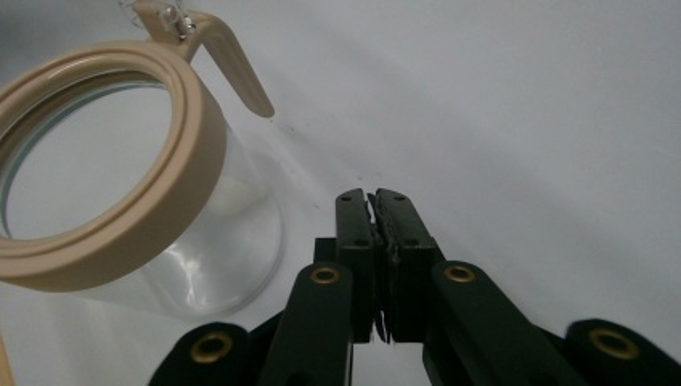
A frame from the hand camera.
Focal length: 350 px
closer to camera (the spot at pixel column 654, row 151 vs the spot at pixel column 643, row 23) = The spot at pixel column 654, row 151.
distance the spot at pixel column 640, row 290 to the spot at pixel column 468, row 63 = 14.1 cm.
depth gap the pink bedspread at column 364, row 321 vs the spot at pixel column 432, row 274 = No pink bedspread visible.
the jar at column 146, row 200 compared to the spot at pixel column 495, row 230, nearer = The jar at column 146, row 200.
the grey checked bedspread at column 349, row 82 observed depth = Not in this picture.
